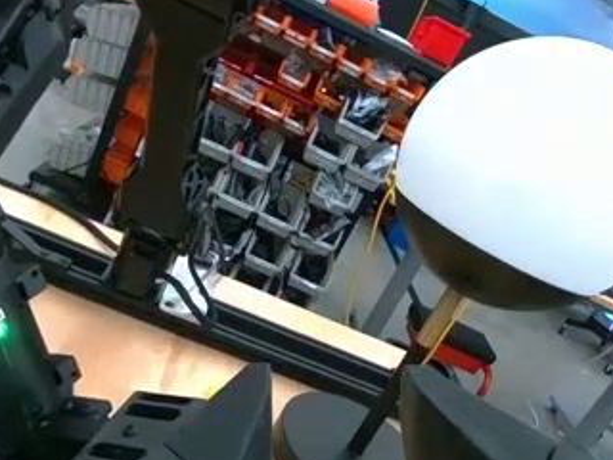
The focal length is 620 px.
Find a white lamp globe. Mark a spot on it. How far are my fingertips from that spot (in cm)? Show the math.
Where the fingertips would meet: at (332, 389), depth ≈ 10.9 cm
White lamp globe: at (541, 158), depth ≈ 39.7 cm
Forward = object depth - fingertip depth = 39.7 - 10.9 = 28.8 cm
Right of the fingertips ≈ 16.3 cm
Down from the fingertips ≈ -10.0 cm
Straight-line distance = √(forward² + right² + down²) = √(28.8² + 16.3² + (-10.0)²) = 34.6 cm
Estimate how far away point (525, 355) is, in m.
3.75
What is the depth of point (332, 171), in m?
2.19
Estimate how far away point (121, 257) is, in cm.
63.0
